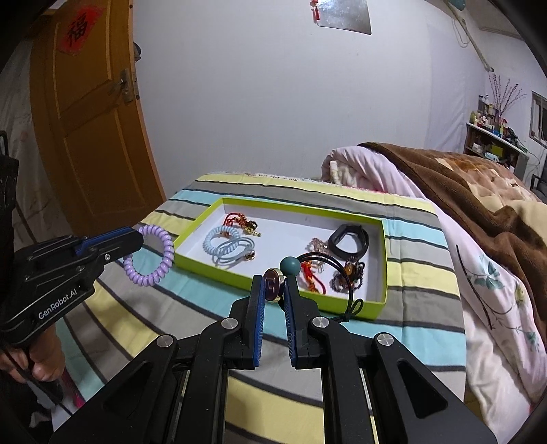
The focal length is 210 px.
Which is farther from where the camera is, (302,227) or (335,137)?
(335,137)

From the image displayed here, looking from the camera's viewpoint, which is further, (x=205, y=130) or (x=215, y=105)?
(x=205, y=130)

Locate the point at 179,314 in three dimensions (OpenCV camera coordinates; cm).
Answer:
(-11.2, 10.3, 22.2)

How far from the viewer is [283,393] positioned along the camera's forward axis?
0.486ft

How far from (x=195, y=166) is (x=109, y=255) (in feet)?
4.342

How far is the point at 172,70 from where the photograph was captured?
2.916ft

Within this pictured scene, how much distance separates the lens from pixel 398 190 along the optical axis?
1.565ft

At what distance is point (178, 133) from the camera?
1.150m

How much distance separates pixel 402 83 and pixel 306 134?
2.925 ft

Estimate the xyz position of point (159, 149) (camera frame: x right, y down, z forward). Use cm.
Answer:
(-75.5, -53.8, 119.6)

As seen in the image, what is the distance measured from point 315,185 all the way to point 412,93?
149.5 cm

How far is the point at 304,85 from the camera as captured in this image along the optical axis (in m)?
1.056

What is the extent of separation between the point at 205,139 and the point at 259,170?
42.2 centimetres

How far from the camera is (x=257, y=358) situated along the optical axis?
0.219 feet

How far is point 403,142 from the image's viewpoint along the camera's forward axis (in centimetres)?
133.6

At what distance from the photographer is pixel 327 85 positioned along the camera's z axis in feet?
3.488

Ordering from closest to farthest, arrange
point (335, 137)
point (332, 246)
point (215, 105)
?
point (332, 246)
point (215, 105)
point (335, 137)

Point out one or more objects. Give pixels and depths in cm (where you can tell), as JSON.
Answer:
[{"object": "round charm", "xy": [272, 285], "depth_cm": 11.8}, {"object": "black band", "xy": [346, 240]}, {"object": "orange door", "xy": [89, 112]}, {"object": "light blue spiral tie", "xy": [218, 244]}, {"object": "teal bead", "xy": [289, 266], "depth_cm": 12.5}]
